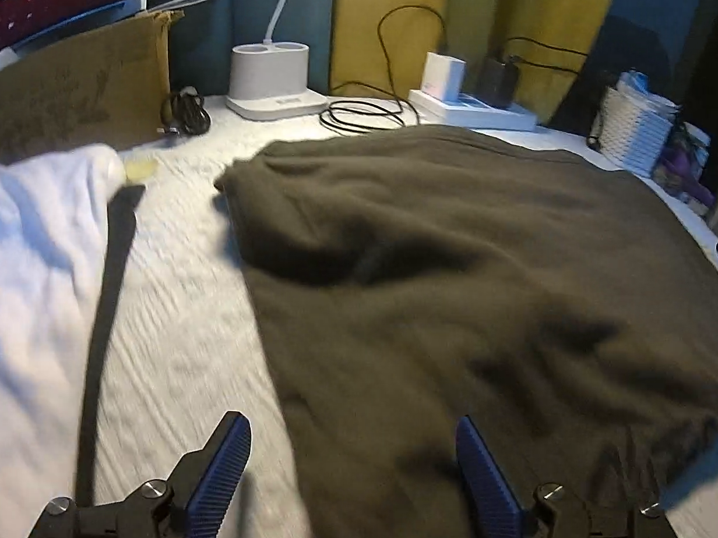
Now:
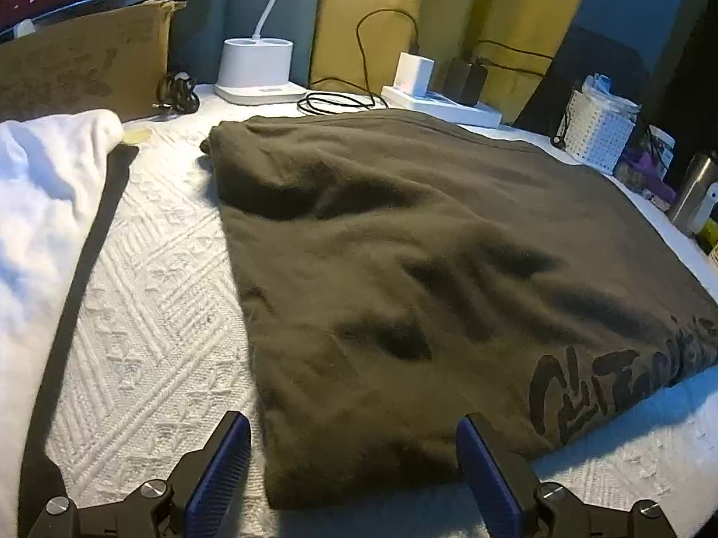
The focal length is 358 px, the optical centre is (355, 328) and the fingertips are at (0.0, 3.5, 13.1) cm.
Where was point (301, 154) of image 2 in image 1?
[334, 203]
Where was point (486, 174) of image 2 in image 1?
[536, 201]
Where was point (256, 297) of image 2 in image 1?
[297, 402]
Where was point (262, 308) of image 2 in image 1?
[306, 419]
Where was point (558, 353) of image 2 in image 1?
[618, 439]
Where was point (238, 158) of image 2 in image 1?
[259, 211]
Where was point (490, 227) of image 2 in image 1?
[550, 284]
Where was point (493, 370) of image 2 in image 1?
[554, 471]
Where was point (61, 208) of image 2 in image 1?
[60, 284]
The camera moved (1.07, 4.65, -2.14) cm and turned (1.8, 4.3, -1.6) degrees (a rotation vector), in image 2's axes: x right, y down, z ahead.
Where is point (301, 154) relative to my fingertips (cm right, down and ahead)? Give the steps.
Same point in image 1: (334, 203)
Lens distortion: too large to triangulate
Depth: about 19.8 cm
Right of the camera: about -3.3 cm
Down from the camera: about -10.6 cm
From the fingertips = (right, down, depth) - fingertips = (-3.3, -10.6, 19.8) - (0.0, 3.5, 13.1) = (-3.3, -14.1, 6.7) cm
Would the fingertips close on that exact spot? no
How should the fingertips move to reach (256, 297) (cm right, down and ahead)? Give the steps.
Same point in image 1: (297, 402)
Lens distortion: small
With the camera's turn undone = (297, 402) rotated by (-1.8, -4.3, 1.6) degrees = (266, 413)
Parallax in y = 413 - 297 = 116 px
Pixels from centre = 413 - 328 = 85 px
Depth = (focal length * move down - pixels from centre * move ahead) / parallax = (358 * 4.65 - 85 * (-2.14)) / 116 = (1664.7 - (-181.9)) / 116 = 1846.6 / 116 = 15.9 cm
Right of the camera = (x - centre x) * depth / focal length = (256 - 355) * 15.9 / 358 = -4.4 cm
Down from the camera = (y - centre y) * depth / focal length = (297 - 328) * 15.9 / 358 = -1.4 cm
From the fingertips = (right, down, depth) - fingertips = (-4.4, -1.4, 15.9) - (0.0, 3.5, 13.1) = (-4.4, -4.9, 2.8) cm
Would the fingertips close on that exact spot? no
